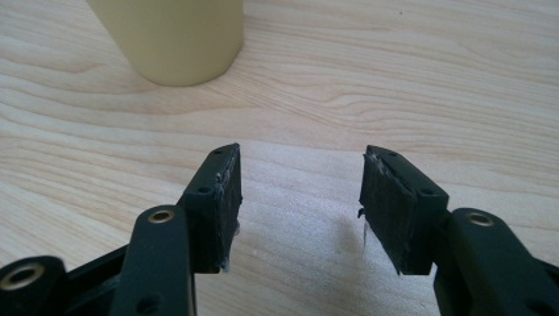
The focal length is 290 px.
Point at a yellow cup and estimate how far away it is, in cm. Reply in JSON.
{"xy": [177, 36], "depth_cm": 13.8}
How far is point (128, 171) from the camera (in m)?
0.137
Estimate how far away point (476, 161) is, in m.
0.135
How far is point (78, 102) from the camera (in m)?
0.164
